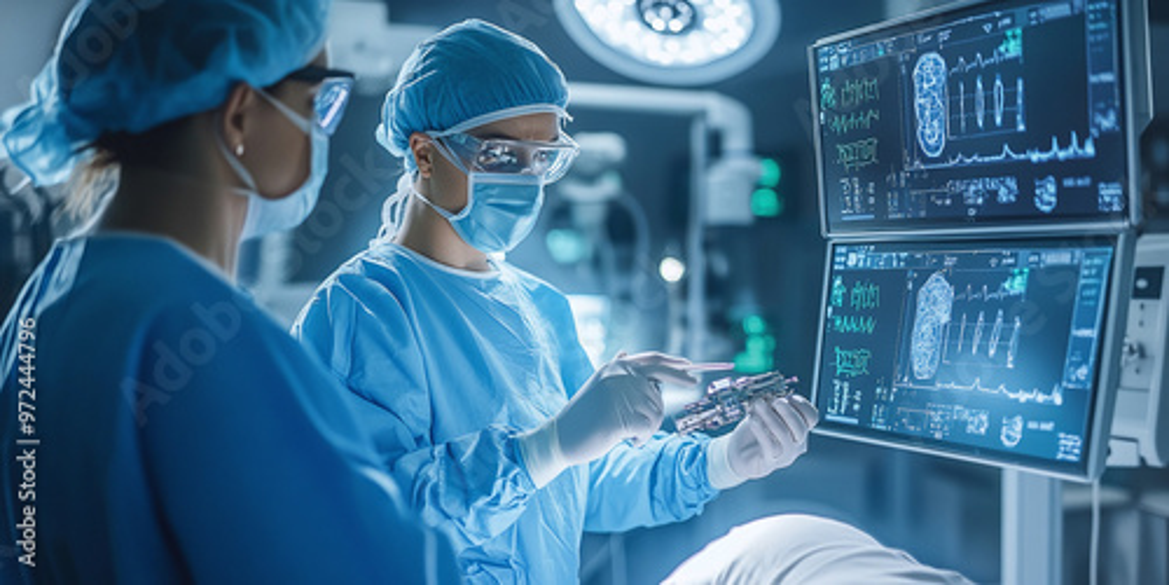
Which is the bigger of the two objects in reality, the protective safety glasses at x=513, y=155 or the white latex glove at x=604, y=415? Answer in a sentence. The white latex glove wins.
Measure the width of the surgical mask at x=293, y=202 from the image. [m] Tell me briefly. About 0.14 m, judging by the image.
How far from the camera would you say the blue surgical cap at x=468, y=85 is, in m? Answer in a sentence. The camera is 1.77 m from the blue surgical cap at x=468, y=85.
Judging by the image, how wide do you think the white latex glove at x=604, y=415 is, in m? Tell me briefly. 0.10 m or so.
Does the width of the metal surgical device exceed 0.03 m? yes
